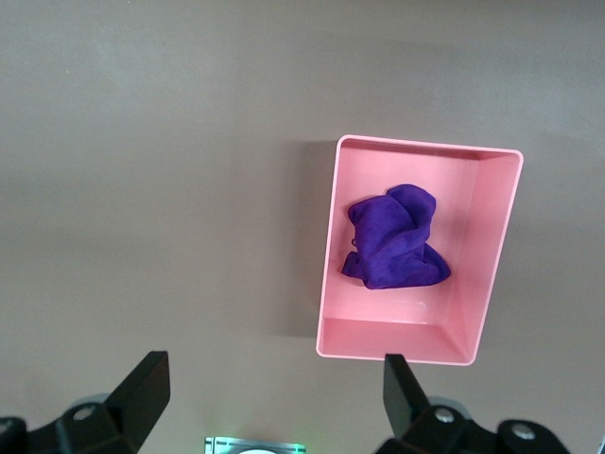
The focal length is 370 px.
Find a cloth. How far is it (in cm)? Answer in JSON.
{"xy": [392, 237], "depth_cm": 54.6}
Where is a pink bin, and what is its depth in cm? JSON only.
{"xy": [492, 246], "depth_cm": 51.0}
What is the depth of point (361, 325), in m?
0.623
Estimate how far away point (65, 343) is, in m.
0.647
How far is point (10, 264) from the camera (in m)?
0.605
